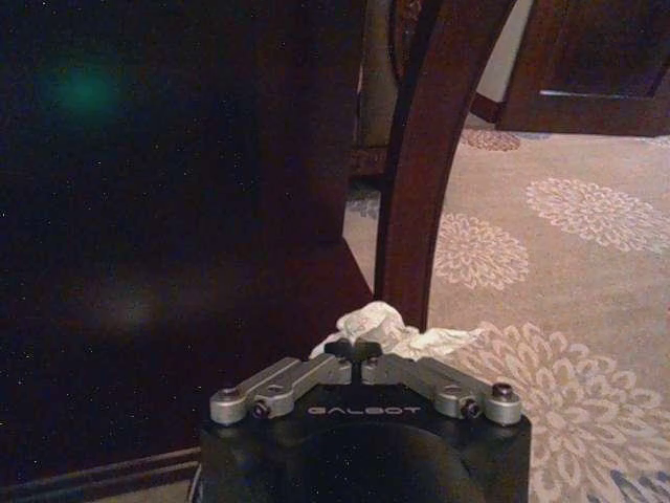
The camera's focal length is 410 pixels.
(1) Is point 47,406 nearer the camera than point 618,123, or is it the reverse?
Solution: point 47,406
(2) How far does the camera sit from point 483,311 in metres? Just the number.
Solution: 0.868
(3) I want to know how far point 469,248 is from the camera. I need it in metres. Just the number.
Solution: 1.044
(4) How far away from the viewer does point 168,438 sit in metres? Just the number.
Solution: 0.523
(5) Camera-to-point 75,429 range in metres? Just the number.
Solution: 0.521
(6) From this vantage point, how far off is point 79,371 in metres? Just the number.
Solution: 0.567
